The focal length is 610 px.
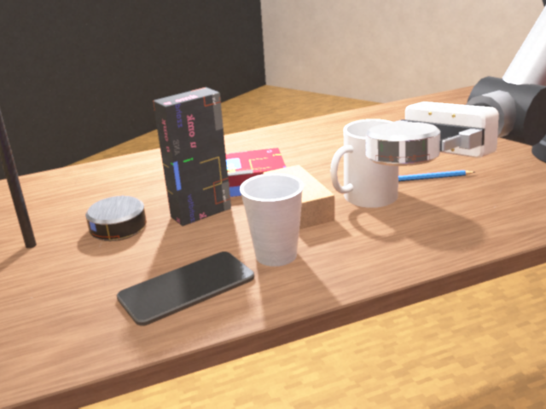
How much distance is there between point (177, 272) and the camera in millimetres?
761

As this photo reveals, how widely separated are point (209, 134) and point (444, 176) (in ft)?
1.27

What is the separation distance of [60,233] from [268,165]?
0.34 metres

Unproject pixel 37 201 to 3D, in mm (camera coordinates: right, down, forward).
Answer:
(-391, -5, 992)

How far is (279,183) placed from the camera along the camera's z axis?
31.10 inches

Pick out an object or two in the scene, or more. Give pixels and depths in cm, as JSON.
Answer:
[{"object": "can", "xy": [403, 144], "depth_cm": 68.5}, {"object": "pencil", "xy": [434, 175], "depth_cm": 97.6}, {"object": "phone", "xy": [183, 287], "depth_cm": 73.0}, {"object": "cup", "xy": [273, 216], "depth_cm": 73.3}]

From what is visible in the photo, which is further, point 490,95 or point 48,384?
point 490,95

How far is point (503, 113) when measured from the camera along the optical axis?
0.81 m

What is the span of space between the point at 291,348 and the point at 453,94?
87.1 centimetres

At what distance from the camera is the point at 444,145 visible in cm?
69.9

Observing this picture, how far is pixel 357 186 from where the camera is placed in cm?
89.8

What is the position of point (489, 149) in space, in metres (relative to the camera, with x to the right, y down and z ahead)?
(0.262, -0.067, 0.747)

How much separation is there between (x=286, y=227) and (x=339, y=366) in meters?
1.08

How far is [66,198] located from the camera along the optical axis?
3.273 feet

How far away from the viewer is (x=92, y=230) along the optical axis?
2.811 feet

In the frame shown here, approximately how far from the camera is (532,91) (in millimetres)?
823
